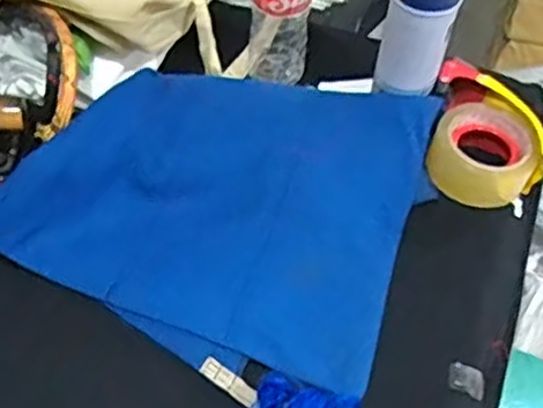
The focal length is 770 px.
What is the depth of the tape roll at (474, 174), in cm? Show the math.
Opposite edges: (425, 158), (538, 158)
Actual size ≈ 11.5 cm
Size in pixels = 538 − 425 = 113 px
Distance from the camera = focal length × actual size ÷ size in pixels = 770 × 11.5 ÷ 113 = 78.4 cm
